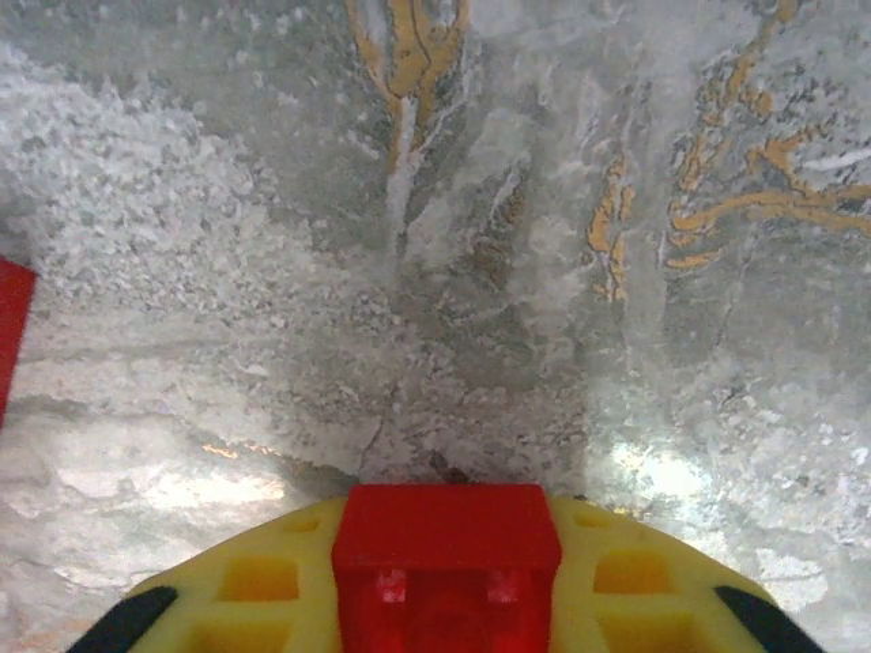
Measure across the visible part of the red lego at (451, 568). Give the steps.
Real size: about 2.9 cm
Edges: (334, 568), (555, 568)
Size in pixels = 555 - 334 = 221 px
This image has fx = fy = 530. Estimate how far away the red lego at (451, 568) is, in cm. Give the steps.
Depth = focal length * real size / size in pixels = 530 * 2.9 / 221 = 7.0 cm
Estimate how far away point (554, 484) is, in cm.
9.3
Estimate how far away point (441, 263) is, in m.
0.082
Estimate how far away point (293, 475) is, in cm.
9.3
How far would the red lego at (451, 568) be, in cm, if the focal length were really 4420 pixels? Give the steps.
Depth = focal length * real size / size in pixels = 4420 * 2.9 / 221 = 58.0 cm
